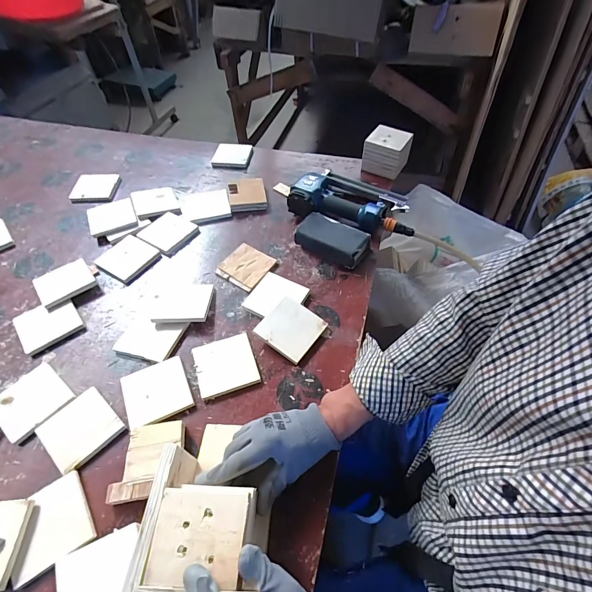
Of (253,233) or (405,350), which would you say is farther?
(253,233)

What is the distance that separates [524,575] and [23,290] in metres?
0.823

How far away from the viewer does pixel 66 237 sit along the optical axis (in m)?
0.748

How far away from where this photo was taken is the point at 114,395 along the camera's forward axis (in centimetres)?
53.5

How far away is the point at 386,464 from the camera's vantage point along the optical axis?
23.10 inches

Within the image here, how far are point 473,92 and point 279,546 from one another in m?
1.615

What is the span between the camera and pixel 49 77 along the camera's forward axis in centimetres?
145.6

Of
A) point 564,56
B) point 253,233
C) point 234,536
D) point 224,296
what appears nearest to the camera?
point 234,536

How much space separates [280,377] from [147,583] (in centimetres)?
28.6

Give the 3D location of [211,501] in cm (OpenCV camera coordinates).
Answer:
(-8.6, 21.5, 35.6)

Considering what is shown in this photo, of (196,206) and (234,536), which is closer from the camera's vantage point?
(234,536)

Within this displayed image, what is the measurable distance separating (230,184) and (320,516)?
68.4cm

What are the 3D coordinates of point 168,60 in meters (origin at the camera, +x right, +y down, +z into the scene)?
(-0.804, -1.494, 2.385)

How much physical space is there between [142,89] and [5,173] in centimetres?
149.0

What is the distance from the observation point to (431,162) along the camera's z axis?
1.668 meters

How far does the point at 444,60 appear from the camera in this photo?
4.152 feet

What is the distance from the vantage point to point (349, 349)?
56.2 cm

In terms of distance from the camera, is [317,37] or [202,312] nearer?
[202,312]

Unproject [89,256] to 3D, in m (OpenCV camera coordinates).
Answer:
(-0.393, -0.072, 0.705)

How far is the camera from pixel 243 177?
848 mm

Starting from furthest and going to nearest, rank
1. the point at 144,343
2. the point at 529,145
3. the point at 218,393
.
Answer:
1. the point at 529,145
2. the point at 144,343
3. the point at 218,393

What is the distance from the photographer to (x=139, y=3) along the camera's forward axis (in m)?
2.099

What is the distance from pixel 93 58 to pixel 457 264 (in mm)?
2104
